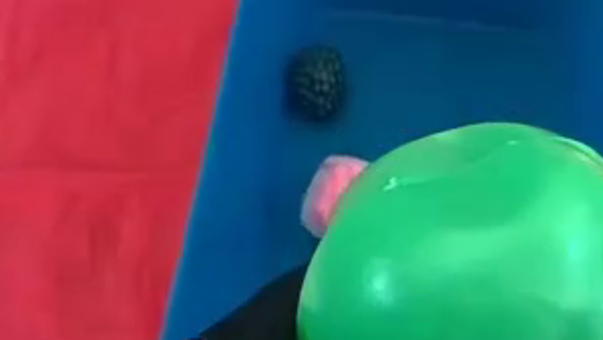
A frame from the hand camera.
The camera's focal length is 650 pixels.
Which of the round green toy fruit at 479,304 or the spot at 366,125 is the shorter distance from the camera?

That's the round green toy fruit at 479,304.

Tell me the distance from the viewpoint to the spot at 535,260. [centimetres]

It's roughly 6.8 centimetres from the lens.

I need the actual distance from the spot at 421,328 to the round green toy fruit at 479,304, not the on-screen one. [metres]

Around 0.007 metres.

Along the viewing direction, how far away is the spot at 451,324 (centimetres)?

It's 6.8 centimetres away.

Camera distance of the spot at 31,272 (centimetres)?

Somewhere near 23.7 centimetres.

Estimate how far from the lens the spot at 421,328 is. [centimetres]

Its depth is about 6.9 centimetres.

